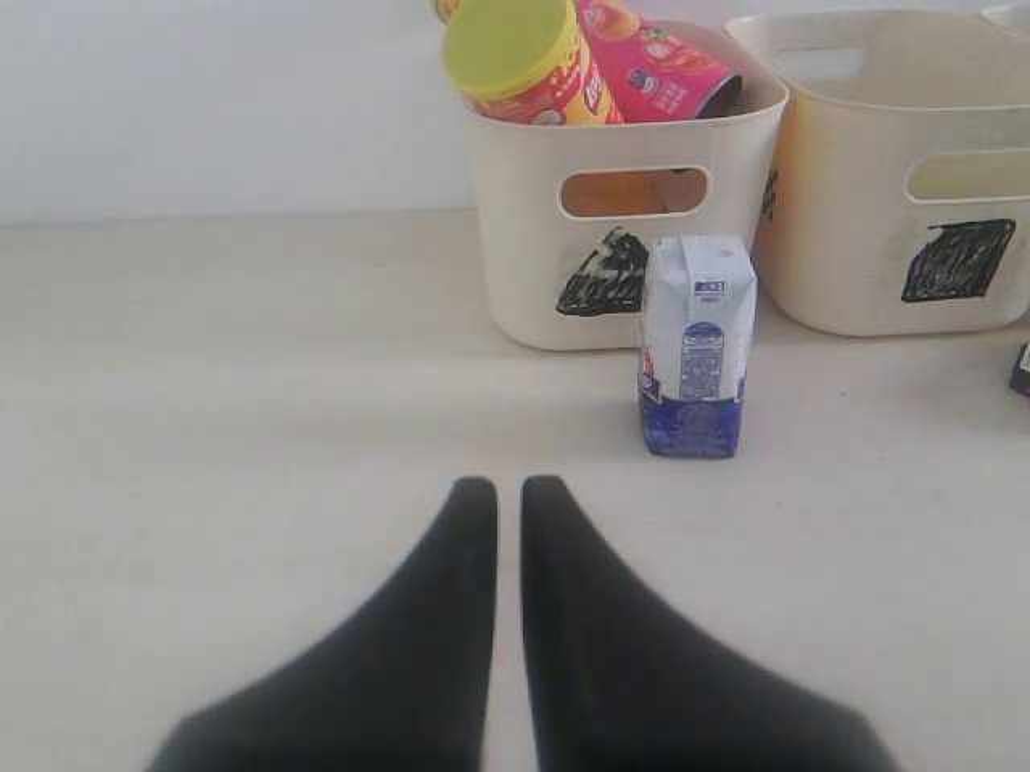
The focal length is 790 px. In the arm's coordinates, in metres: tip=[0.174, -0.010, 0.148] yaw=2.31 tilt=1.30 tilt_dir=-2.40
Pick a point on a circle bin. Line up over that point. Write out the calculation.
Circle bin: pixel (564, 269)
Where the gripper would land: below the image
Gap right in the image ≈ 0.027 m
Gap up in the image ≈ 0.310 m
Image right, in the arm's axes = (cos(yaw), sin(yaw)) = (cos(2.31), sin(2.31)) = (-0.674, 0.739)
Image up, in the arm's axes = (-sin(yaw), cos(yaw)) = (-0.739, -0.674)
Move = gap right × image right + gap up × image up = 0.027 × (-0.674, 0.739) + 0.310 × (-0.739, -0.674) = (-0.247, -0.189) m
Goal = tip + move = (0.174, -0.010) + (-0.247, -0.189) = (-0.073, -0.199) m
Length of the move = √((-0.247)² + (-0.189)²) = 0.311 m
Lined up before the move (within 0.02 m)? 0.311 ≥ 0.02, so no
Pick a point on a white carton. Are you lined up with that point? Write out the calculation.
White carton: pixel (699, 285)
Where the gripper would land: below the image
Gap right in the image ≈ 0.079 m
Gap up in the image ≈ 0.217 m
Image right, in the arm's axes = (cos(yaw), sin(yaw)) = (cos(2.31), sin(2.31)) = (-0.674, 0.739)
Image up, in the arm's axes = (-sin(yaw), cos(yaw)) = (-0.739, -0.674)
Move = gap right × image right + gap up × image up = 0.079 × (-0.674, 0.739) + 0.217 × (-0.739, -0.674) = (-0.214, -0.088) m
Goal = tip + move = (0.174, -0.010) + (-0.214, -0.088) = (-0.040, -0.098) m
Length of the move = √((-0.214)² + (-0.088)²) = 0.231 m
Lined up (within 0.02 m)? 0.231 ≥ 0.02, so no
